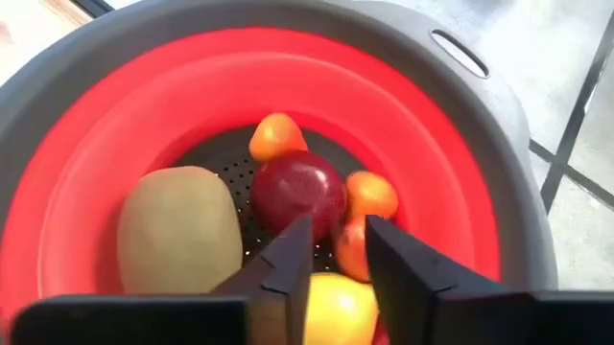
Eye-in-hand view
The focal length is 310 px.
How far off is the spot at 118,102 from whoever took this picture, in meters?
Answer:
0.130m
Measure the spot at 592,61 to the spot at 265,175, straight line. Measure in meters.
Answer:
2.774m
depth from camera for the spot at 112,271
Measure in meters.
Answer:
0.126m
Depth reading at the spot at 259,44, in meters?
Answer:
0.155m
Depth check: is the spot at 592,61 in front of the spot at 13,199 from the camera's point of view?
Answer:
No
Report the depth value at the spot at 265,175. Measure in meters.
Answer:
0.150m
